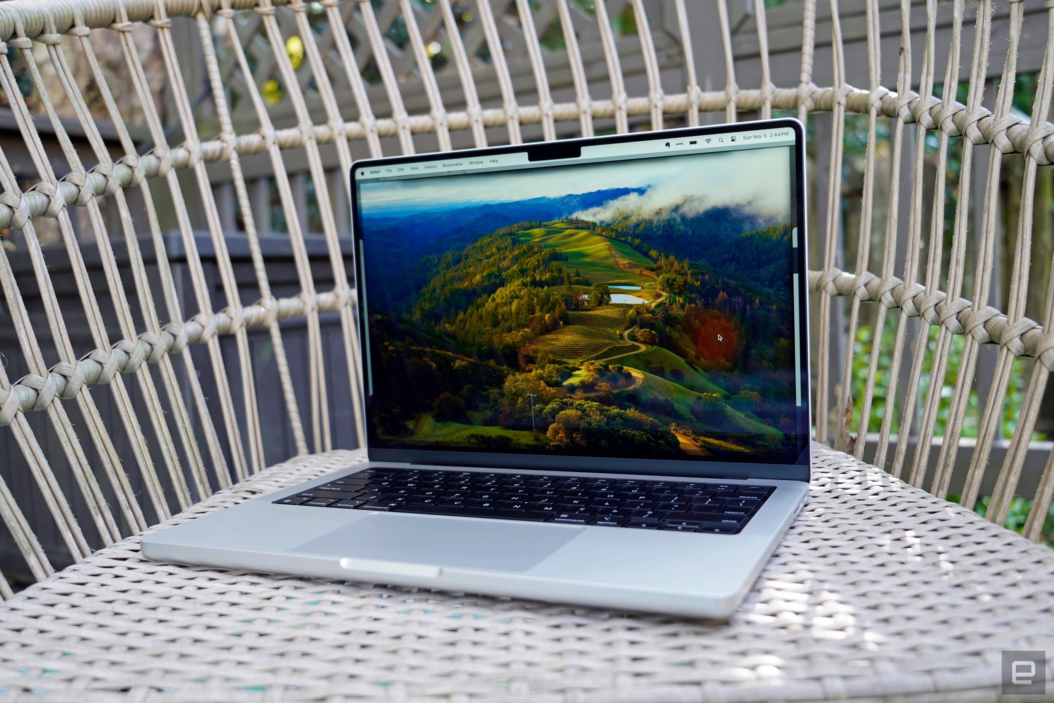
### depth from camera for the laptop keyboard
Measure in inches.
22.6

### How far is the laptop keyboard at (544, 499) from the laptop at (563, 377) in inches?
3.7

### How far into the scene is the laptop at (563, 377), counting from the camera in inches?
25.2

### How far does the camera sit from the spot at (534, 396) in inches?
25.6

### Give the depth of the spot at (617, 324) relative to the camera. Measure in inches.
24.5

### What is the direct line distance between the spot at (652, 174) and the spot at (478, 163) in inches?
4.5

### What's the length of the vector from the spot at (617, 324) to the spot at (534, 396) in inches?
2.8

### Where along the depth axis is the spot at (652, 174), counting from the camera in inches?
24.3

